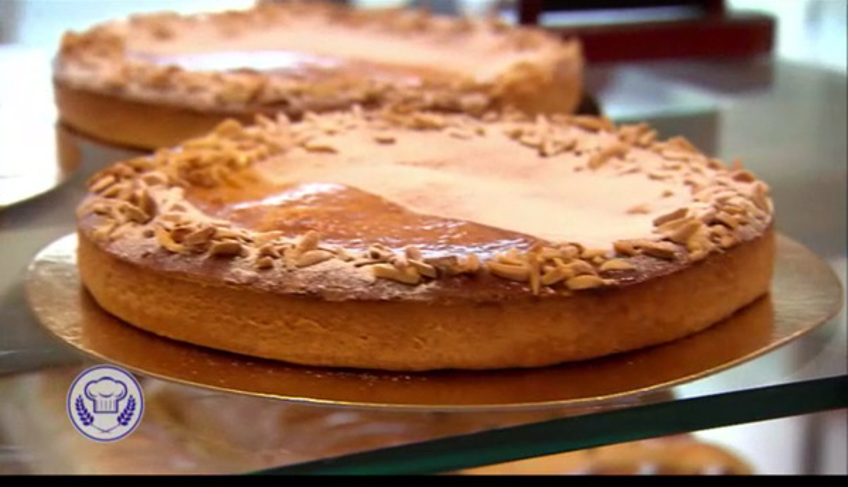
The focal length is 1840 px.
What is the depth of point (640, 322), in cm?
61.4
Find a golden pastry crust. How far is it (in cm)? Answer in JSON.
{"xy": [419, 259], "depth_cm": 60.9}
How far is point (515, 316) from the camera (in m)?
0.60
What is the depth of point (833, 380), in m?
0.59
